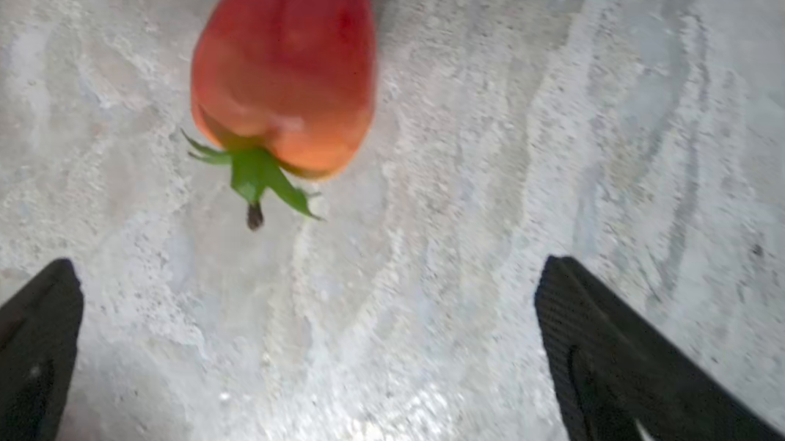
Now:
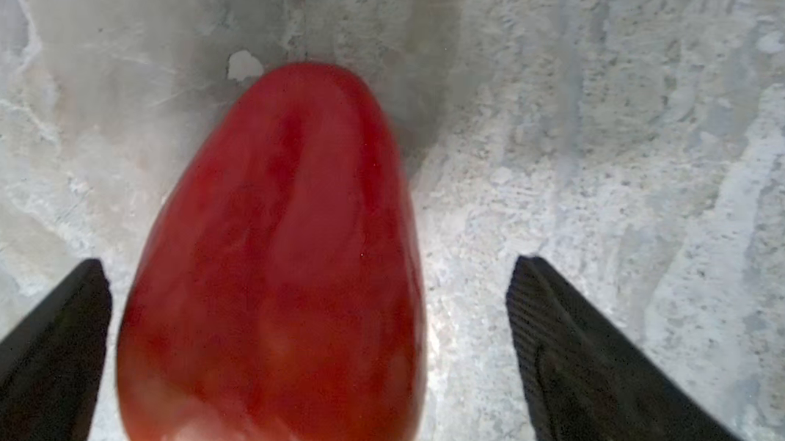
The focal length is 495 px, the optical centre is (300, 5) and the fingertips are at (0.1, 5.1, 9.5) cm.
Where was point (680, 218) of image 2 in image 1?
[545, 51]
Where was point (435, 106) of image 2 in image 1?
out of view
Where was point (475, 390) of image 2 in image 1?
[414, 176]
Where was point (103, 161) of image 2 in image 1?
[170, 10]
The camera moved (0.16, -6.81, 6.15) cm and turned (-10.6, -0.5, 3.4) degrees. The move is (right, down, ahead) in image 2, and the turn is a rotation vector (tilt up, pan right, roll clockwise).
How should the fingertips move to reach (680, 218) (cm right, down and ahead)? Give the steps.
Same point in image 1: (545, 51)
Lens distortion: small
Corrected for the turn = (545, 51) rotated by (10.6, 0.5, -3.4) degrees = (551, -56)
Shift in y = -56 - 218 = -274 px
Pixels from centre = -56 - 5 = -61 px
Depth = (focal length · move down - pixels from centre · move ahead) / shift = (495 · (-6.81) - (-61) · 6.15) / (-274) = (-3370.95 - (-375.15)) / (-274) = -2995.8 / (-274) = 10.9 cm
Right of the camera ≈ 8.4 cm
Down from the camera ≈ 4.4 cm
Offset = (right, down, depth) - fingertips = (8.4, 4.4, 10.9) - (0.1, 5.1, 9.5) = (8.3, -0.7, 1.4) cm
Between the fingers? no
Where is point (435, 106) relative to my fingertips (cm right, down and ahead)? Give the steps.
Same point in image 1: out of view, so can't triangulate
Depth ≈ 11.7 cm
Right of the camera ≈ 3.2 cm
Down from the camera ≈ 2.2 cm
Offset = (right, down, depth) - fingertips = (3.2, 2.2, 11.7) - (0.1, 5.1, 9.5) = (3.1, -2.9, 2.2) cm
Between the fingers? no
